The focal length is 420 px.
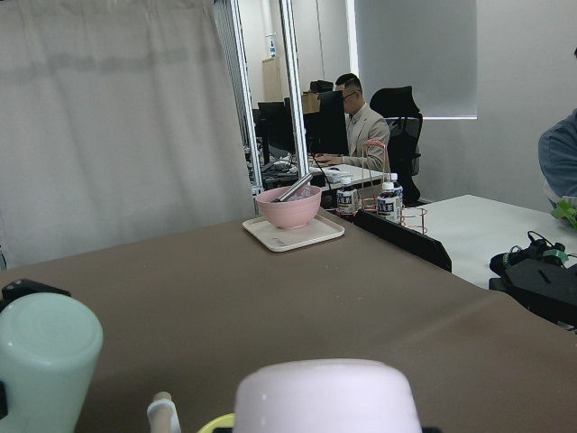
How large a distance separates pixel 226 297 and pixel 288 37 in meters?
0.893

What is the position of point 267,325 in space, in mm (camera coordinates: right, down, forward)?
(-39, 194, 737)

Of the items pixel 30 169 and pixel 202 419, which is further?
pixel 30 169

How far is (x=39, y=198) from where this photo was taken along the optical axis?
5.694 feet

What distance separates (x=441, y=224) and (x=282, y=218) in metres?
0.583

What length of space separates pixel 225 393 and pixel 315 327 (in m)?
0.198

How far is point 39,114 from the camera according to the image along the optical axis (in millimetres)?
1687

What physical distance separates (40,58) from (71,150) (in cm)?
37.3

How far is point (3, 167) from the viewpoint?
1.672m

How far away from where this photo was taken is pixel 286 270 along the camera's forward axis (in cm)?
95.4

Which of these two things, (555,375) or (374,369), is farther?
(555,375)

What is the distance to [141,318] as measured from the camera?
0.817 meters

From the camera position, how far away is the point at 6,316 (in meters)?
0.308

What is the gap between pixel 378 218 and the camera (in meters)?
1.093

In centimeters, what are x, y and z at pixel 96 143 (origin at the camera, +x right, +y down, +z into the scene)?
(-82.4, -30.5, 178.4)

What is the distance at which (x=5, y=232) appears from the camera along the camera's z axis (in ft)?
5.605

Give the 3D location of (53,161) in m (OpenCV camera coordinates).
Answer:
(-0.982, -0.226, 1.734)

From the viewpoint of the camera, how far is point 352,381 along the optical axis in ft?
0.371

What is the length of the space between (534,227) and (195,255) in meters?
1.016

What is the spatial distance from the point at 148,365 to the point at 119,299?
11.74 inches

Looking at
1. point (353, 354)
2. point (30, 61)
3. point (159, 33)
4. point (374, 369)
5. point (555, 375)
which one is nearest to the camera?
point (374, 369)

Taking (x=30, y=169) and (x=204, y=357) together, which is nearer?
(x=204, y=357)

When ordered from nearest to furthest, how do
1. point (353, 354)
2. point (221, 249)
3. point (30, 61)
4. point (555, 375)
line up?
point (555, 375) → point (353, 354) → point (221, 249) → point (30, 61)
